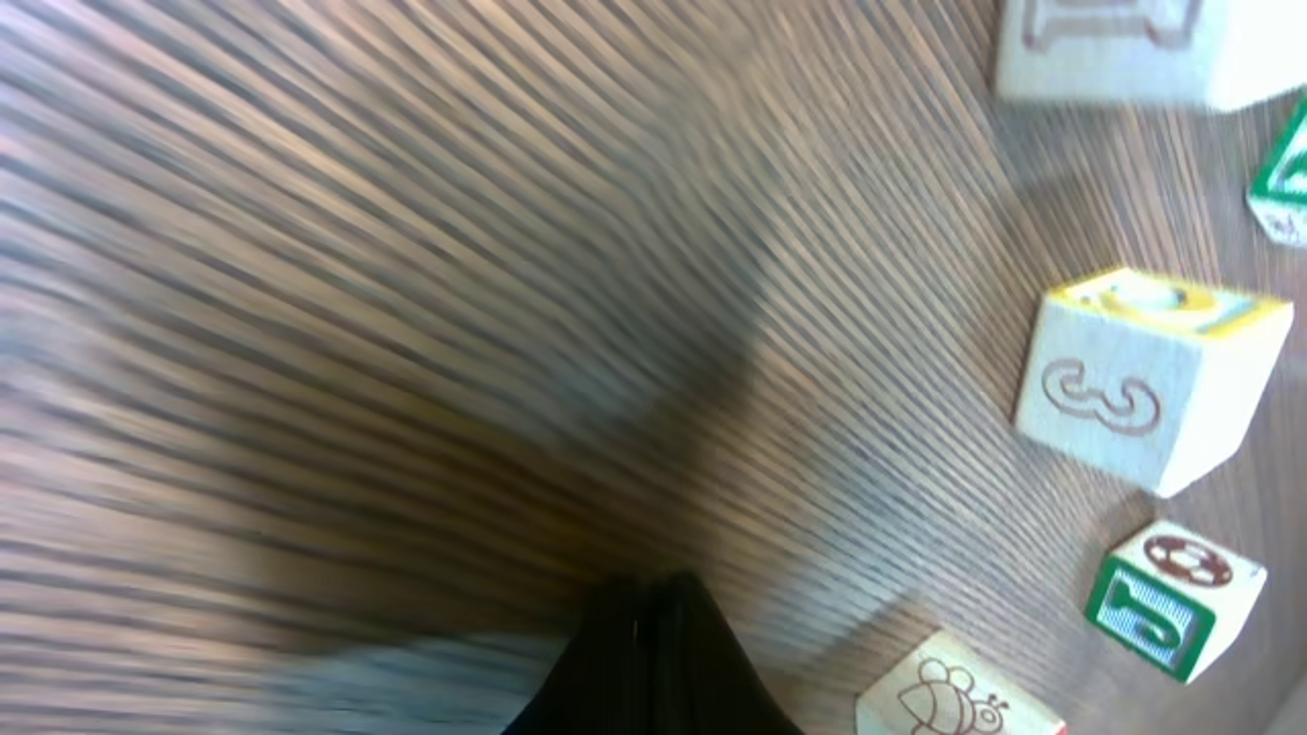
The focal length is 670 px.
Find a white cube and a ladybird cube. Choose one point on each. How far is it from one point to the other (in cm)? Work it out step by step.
White cube: pixel (1154, 346), depth ≈ 11.1 cm
Ladybird cube: pixel (1177, 589), depth ≈ 18.8 cm
Difference across the image ≈ 9.4 cm
Depth difference = 18.8 - 11.1 = 7.7 cm
Distance = sqrt(difference across the image^2 + depth difference^2) = sqrt(9.4^2 + 7.7^2) = 12.2 cm
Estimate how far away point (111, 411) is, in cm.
5.6
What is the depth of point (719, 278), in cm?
8.5
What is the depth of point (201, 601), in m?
0.066
